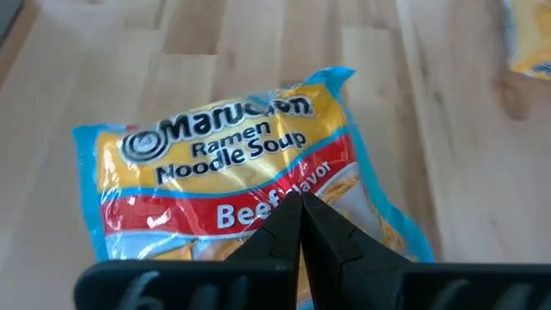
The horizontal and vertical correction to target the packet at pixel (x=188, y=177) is 4.8 centimeters to the left and 0.7 centimeters up.
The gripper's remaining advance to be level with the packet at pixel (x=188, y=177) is 1.2 centimeters.
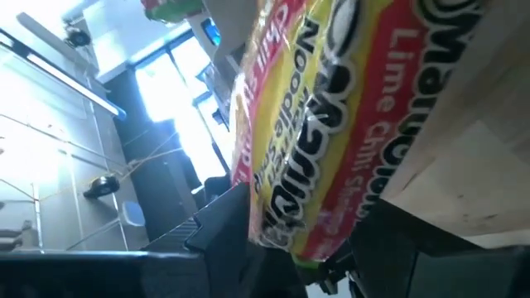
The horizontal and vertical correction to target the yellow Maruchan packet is 0.6 centimeters to the right and 5.3 centimeters up.
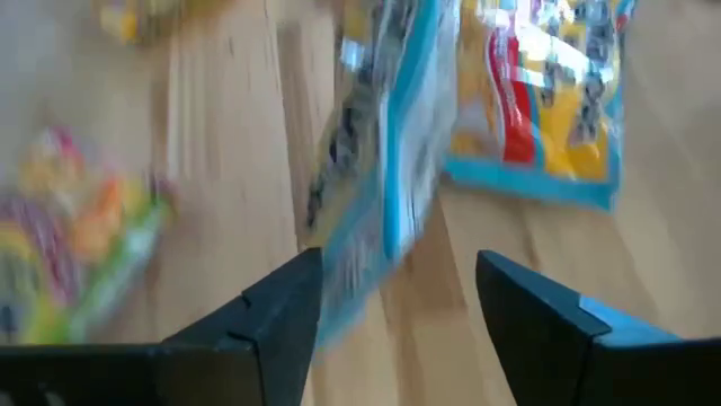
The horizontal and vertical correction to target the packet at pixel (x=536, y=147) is 7.4 centimeters to the right and 1.8 centimeters up.
